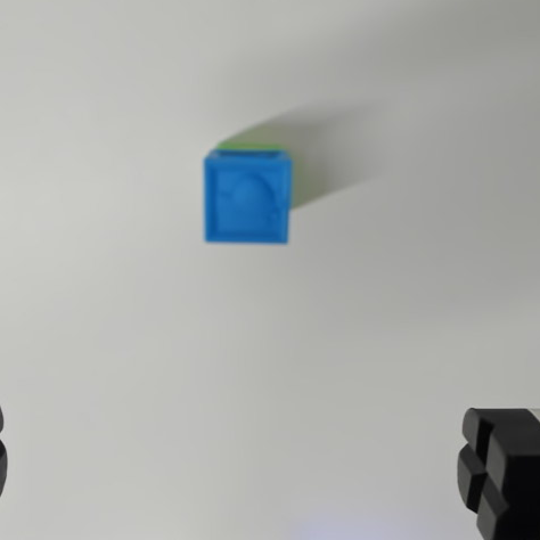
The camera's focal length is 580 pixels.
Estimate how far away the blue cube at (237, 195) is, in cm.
35.9
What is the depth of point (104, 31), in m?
0.42
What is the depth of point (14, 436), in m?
0.52
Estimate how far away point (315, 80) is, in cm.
43.1
